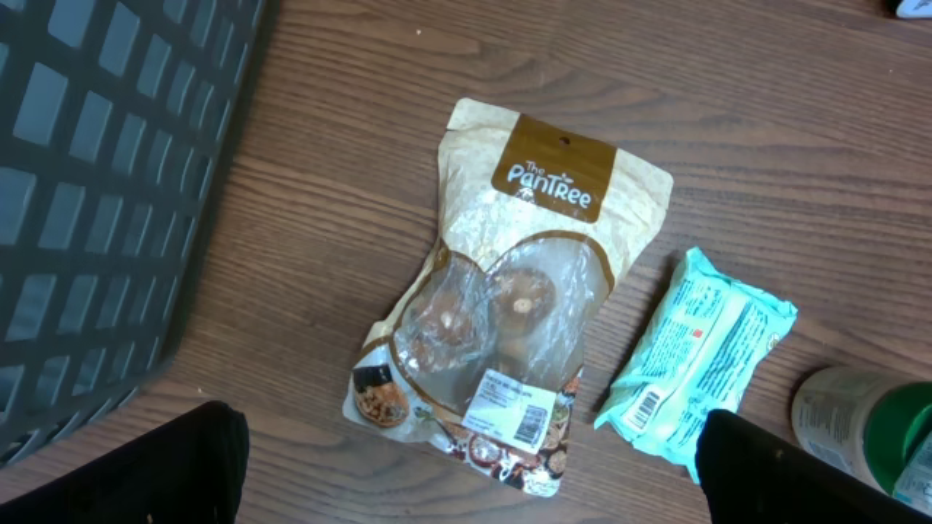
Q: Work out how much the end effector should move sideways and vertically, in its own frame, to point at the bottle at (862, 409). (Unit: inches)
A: right 8.5 / down 4.4
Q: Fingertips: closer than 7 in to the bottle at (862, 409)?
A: No
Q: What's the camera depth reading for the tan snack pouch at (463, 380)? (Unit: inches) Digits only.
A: 11.2
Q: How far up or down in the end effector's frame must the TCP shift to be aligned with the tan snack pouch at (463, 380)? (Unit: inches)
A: down 4.6
